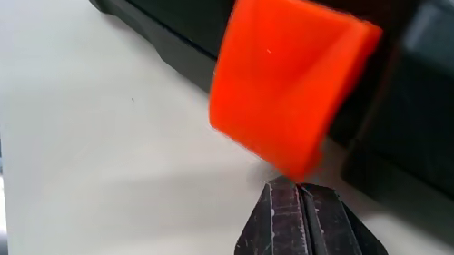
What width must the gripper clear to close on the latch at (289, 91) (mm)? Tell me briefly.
From the image, the width of the latch at (289, 91) is estimated at 29 mm.

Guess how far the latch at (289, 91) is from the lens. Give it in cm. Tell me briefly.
The latch at (289, 91) is at a depth of 7.6 cm.

